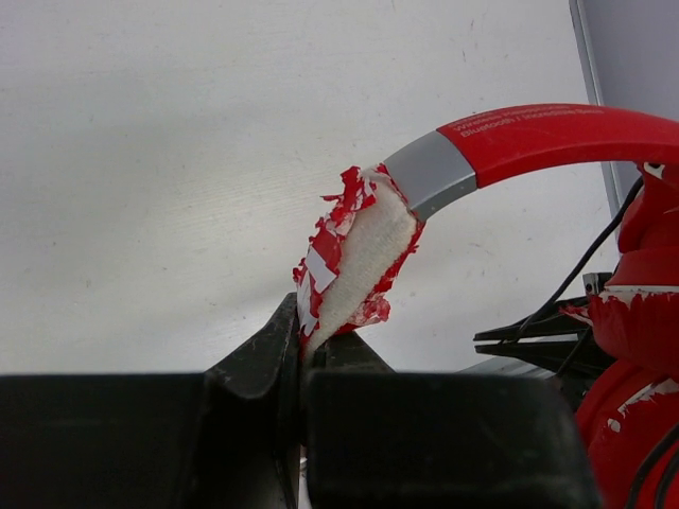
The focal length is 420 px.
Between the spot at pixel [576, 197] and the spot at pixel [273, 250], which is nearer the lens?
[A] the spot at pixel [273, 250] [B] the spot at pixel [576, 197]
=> [A]
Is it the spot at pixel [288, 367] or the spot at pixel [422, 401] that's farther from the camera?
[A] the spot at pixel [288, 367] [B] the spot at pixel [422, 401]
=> [A]
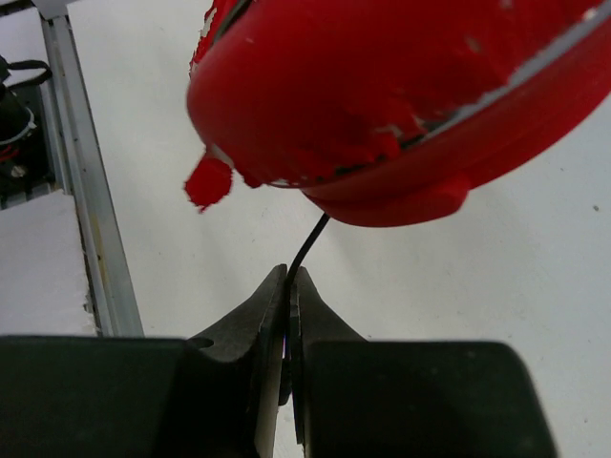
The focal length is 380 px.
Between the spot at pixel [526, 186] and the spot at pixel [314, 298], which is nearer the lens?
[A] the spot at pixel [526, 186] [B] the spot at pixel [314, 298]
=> [B]
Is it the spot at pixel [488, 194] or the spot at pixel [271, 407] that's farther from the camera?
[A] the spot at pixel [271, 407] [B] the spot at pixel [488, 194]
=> [B]
